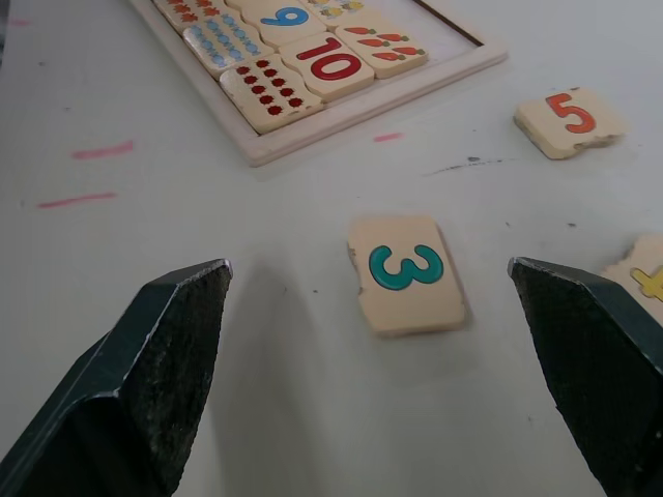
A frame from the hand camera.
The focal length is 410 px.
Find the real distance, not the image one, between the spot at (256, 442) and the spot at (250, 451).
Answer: 0.2 cm
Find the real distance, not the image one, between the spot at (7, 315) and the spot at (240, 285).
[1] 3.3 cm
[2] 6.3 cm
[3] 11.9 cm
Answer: 2
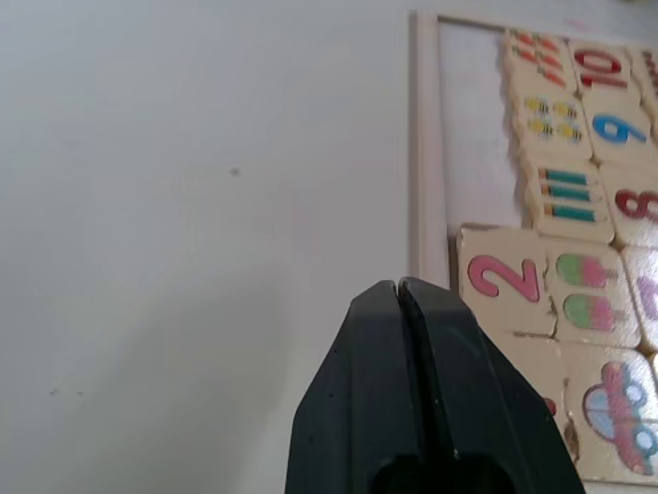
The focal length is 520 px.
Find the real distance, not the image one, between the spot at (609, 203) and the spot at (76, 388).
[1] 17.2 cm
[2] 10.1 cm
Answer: 1
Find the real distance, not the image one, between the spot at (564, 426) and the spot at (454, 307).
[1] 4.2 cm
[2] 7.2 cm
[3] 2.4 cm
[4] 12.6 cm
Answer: 2
